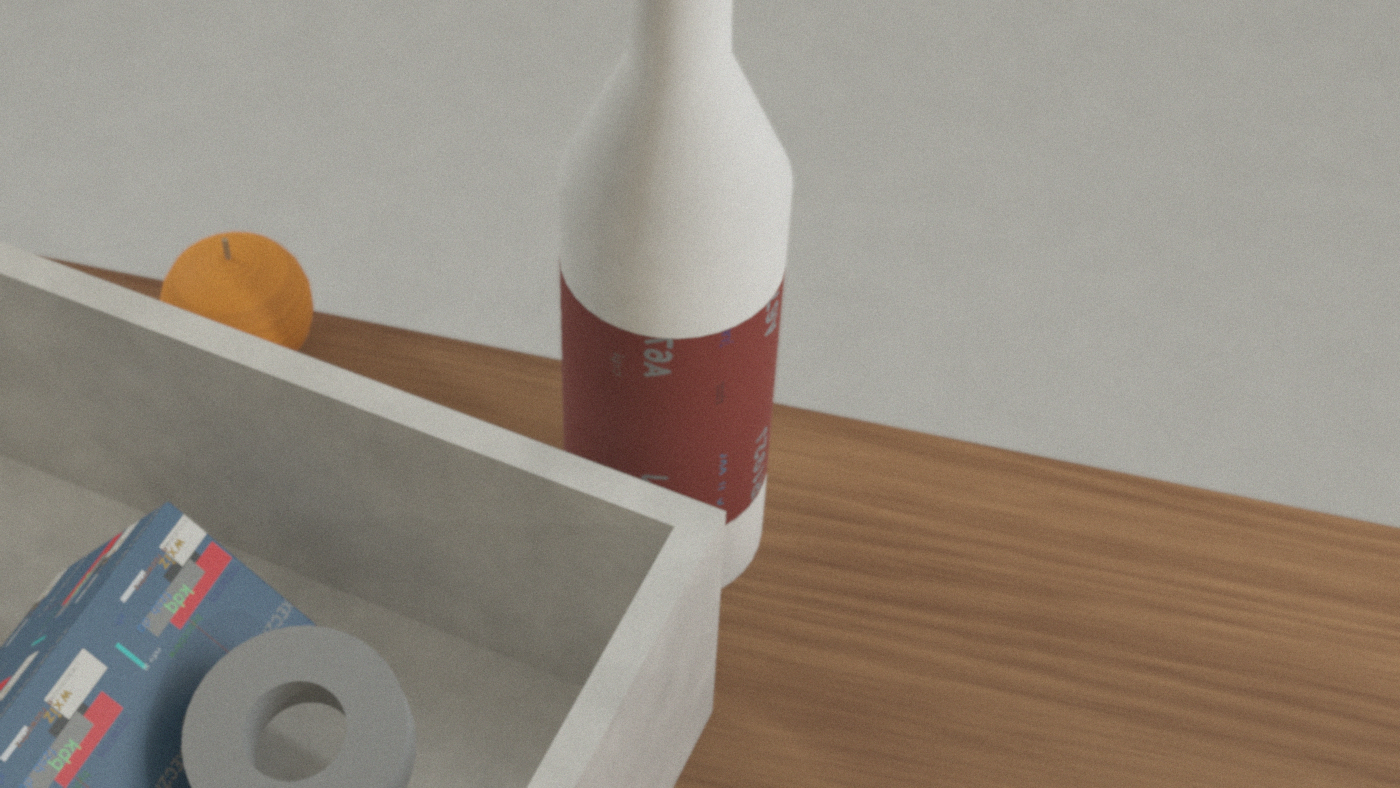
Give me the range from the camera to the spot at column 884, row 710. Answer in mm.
798 mm
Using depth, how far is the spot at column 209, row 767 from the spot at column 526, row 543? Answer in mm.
136 mm
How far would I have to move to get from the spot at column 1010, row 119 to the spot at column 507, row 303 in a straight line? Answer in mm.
603 mm
